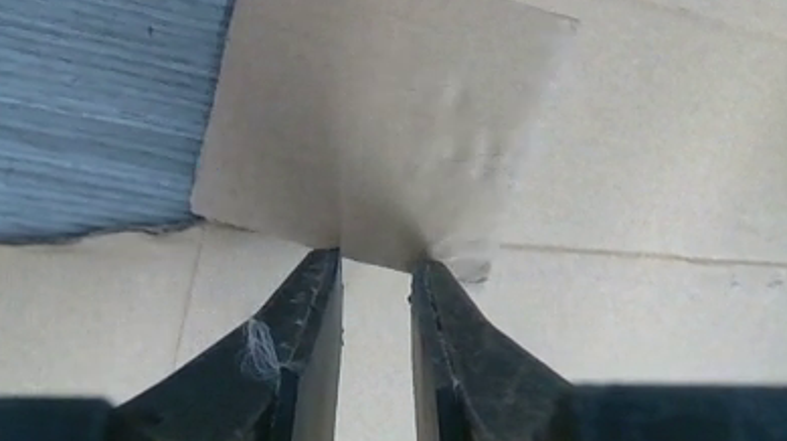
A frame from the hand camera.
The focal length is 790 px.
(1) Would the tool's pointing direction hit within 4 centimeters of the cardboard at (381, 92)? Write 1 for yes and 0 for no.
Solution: 1
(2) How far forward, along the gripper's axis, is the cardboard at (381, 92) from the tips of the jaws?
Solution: 27 millimeters from the fingertips.
